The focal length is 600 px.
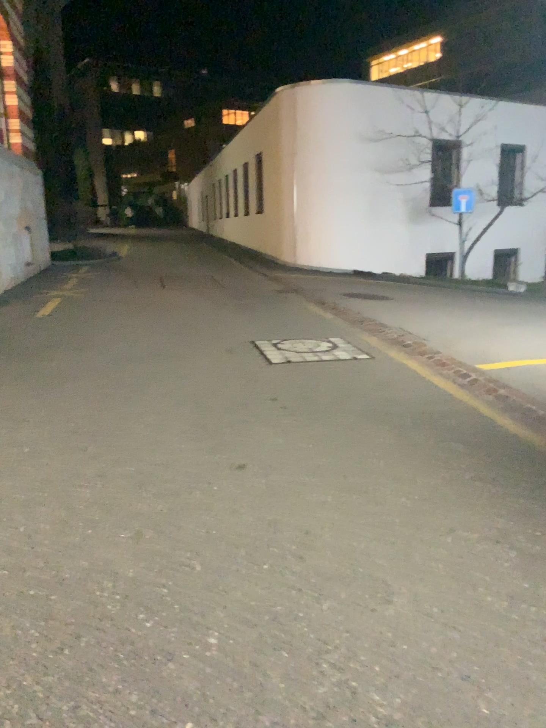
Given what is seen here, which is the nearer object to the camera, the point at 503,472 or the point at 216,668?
the point at 216,668

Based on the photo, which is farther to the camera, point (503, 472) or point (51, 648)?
point (503, 472)

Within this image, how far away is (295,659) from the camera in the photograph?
6.59ft

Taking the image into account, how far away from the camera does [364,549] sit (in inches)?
105

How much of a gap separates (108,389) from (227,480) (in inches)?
72.1

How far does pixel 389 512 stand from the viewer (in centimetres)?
299

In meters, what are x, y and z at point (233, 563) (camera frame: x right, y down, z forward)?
(-0.16, 0.88, 2.55)

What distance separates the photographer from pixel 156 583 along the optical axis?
240cm

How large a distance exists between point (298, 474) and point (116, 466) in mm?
1049

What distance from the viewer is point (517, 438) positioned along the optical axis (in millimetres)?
4016

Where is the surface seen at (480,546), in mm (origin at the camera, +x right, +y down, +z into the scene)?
(939, 855, 2707)

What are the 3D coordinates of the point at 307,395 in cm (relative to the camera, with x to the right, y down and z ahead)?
(28, 31, 475)

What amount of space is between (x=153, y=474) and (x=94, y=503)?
0.42 meters

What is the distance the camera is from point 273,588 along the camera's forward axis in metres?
2.38

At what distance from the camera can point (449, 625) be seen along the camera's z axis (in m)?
2.19

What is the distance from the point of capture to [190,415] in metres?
4.30

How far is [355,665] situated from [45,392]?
3.45m

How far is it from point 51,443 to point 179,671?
7.13 feet

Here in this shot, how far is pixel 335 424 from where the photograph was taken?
13.7 ft

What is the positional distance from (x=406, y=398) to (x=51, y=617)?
3.20 meters
